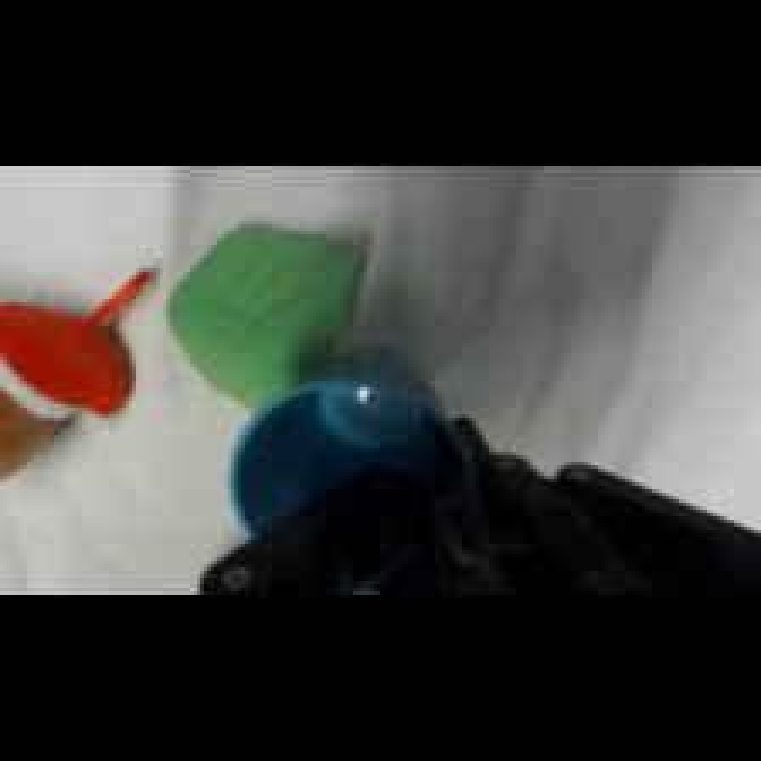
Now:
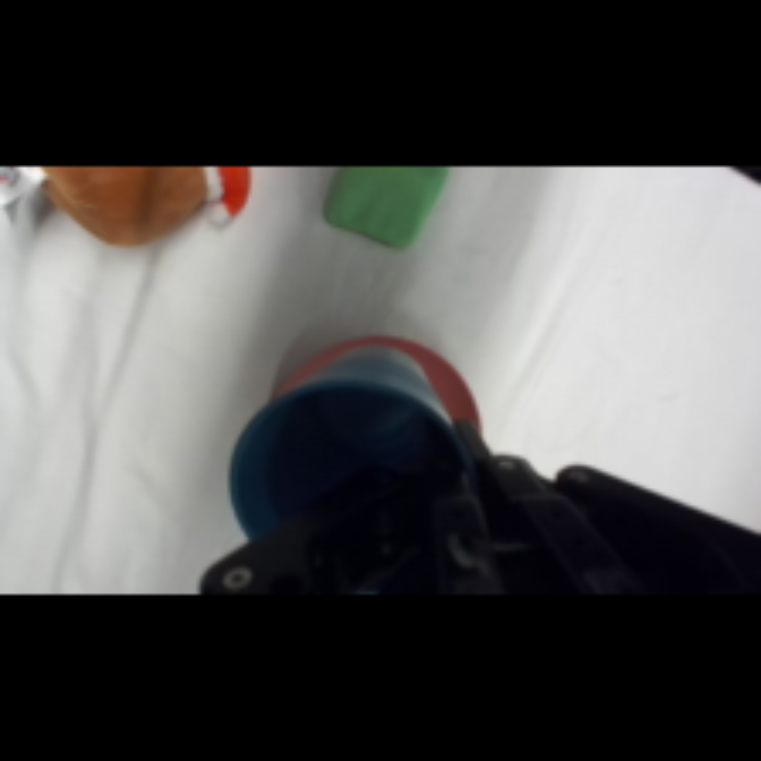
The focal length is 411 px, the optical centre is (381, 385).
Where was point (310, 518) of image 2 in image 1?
on the gripper
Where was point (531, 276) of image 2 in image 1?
[565, 425]
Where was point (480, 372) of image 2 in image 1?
hidden
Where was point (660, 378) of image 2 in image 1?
out of view
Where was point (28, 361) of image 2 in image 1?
out of view
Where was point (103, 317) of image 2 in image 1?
[20, 527]
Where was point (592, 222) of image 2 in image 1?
[682, 324]
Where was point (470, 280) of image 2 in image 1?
hidden
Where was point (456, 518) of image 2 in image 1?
on the gripper
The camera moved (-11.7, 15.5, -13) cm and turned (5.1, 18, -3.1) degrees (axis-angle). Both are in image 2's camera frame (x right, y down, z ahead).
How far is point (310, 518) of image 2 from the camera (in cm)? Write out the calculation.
In image 1: it moves with the camera, so can't triangulate
Depth ≈ 9.9 cm
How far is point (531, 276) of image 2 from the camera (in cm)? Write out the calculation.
In image 1: (565, 425)
Lens distortion: small
Without the rotation = (565, 425) rotated by (-5.1, -18, 3.1) degrees = (423, 464)
Shift in y = 464 − 276 = 188 px
Pixels from centre = 464 − 385 = 79 px
Depth = (focal length × move down − pixels from centre × move ahead) ÷ shift = (411 × 15.5 − 79 × (-13)) ÷ 188 = (6370.5 − (-1027)) ÷ 188 = 7397.5 ÷ 188 = 39.3 cm
